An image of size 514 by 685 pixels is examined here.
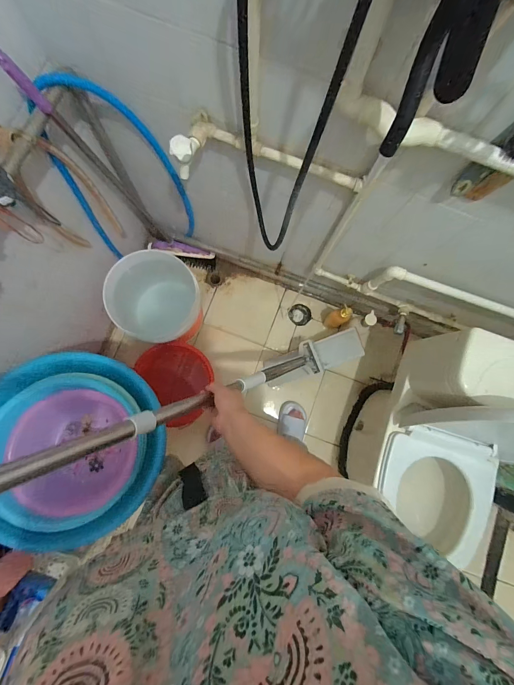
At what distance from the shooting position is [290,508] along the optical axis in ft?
0.92

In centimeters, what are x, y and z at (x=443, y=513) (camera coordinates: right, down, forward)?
(61.6, 56.6, 95.6)

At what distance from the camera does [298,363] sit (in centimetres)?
109.4

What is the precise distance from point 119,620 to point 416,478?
108.9cm

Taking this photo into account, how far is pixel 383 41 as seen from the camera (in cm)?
38.3

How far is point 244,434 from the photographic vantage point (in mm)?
435

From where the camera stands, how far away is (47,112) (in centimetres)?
56.3

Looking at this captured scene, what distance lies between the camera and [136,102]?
653 millimetres

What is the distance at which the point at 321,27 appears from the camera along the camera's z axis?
41.5 cm

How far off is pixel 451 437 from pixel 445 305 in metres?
0.59

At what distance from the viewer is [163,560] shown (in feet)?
0.87

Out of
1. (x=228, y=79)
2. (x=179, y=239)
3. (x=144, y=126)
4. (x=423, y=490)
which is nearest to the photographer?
(x=228, y=79)

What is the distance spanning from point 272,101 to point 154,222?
704mm

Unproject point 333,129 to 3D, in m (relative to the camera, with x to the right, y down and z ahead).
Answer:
(0.145, -0.403, 0.548)

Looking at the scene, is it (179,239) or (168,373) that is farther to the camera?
(179,239)

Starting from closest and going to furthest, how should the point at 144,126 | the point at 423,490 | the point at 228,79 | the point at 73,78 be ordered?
the point at 228,79, the point at 73,78, the point at 144,126, the point at 423,490

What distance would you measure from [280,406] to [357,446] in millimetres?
364

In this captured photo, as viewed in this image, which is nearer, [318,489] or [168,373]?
[318,489]

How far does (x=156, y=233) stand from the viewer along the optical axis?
3.808 feet

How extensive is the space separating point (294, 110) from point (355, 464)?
1.22 m

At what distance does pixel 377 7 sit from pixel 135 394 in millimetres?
839

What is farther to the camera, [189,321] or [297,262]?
[297,262]

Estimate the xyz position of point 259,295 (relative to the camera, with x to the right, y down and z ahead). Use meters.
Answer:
(0.011, -0.222, 1.366)
